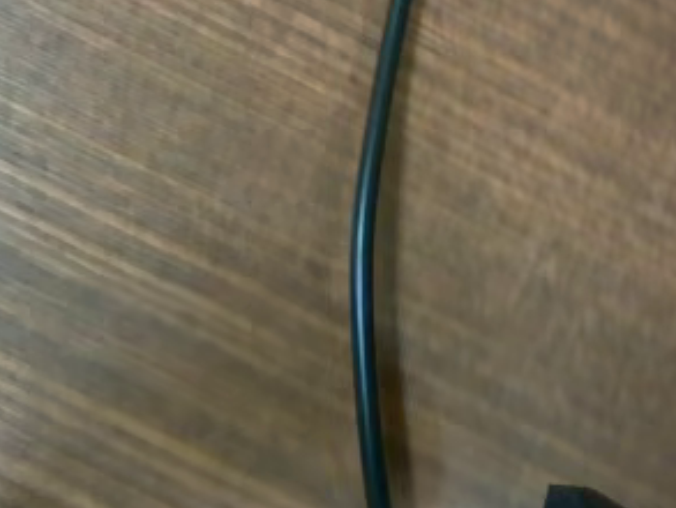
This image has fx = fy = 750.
(1) Estimate how far from the lens point [1, 419] is.
Solution: Around 10.7 centimeters
(2) Which sits further from the lens, point [667, 21] or point [132, 423]?
Solution: Point [667, 21]
(3) Point [132, 423] and point [451, 17]: distance?
Solution: Around 8.7 centimeters
